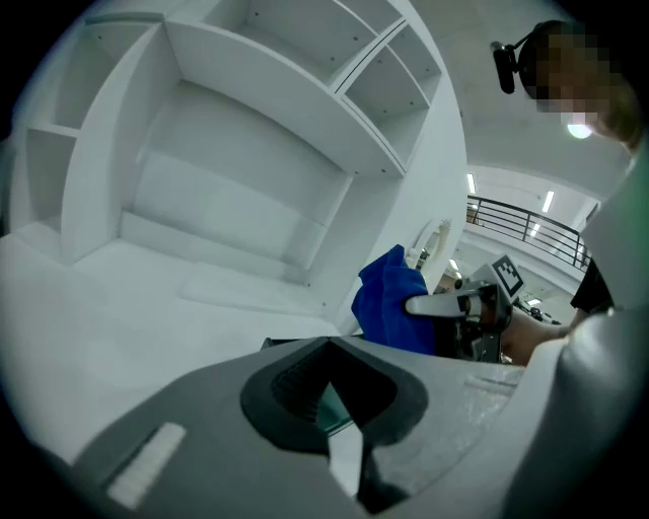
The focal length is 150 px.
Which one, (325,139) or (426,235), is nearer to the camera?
(325,139)

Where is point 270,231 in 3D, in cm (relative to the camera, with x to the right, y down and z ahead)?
(-19.9, -10.3, 51.9)

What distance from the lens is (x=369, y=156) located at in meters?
0.378

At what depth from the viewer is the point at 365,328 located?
0.212 meters

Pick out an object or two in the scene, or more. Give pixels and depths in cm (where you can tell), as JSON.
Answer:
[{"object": "box", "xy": [331, 405]}, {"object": "blue cloth", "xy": [391, 304], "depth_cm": 18.1}]

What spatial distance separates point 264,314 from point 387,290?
306mm

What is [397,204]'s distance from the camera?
1.341 feet

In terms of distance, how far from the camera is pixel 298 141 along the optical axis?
440 mm

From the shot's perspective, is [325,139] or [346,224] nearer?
[325,139]

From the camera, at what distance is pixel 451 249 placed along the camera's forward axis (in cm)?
150.7

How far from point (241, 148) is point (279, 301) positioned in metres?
0.485

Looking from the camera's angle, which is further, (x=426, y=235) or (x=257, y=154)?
(x=426, y=235)

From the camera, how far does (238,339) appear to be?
9.92 inches

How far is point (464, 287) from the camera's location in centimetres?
18.8

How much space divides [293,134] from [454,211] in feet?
5.192

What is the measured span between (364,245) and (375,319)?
283 mm

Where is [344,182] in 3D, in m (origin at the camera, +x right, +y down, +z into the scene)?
(0.074, -0.318, 0.581)

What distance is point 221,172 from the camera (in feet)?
1.223
